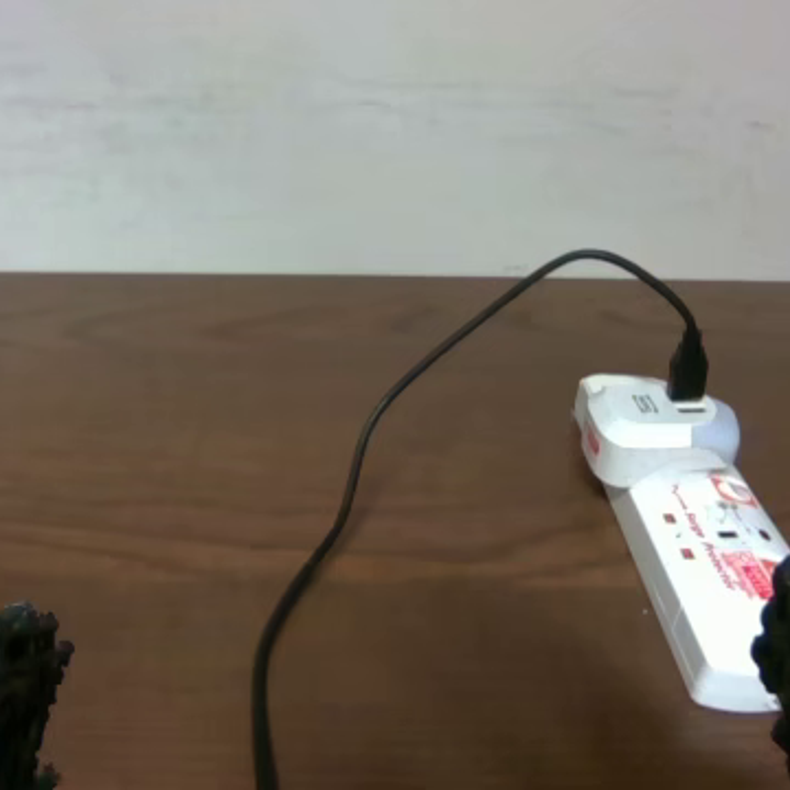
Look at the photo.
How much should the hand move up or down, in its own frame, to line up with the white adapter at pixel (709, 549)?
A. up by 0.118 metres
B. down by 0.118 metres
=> B.
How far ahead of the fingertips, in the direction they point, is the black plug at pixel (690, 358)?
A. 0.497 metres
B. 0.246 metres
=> B.
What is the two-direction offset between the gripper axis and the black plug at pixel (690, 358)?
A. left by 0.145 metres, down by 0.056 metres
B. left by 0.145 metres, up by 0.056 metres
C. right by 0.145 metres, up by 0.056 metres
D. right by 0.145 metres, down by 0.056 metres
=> D.
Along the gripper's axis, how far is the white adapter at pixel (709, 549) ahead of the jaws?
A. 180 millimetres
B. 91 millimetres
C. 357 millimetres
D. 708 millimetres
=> A.
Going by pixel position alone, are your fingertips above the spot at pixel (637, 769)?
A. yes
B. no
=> A.
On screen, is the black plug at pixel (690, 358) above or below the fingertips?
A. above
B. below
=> A.
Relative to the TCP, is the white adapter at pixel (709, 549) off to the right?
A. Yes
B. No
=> A.
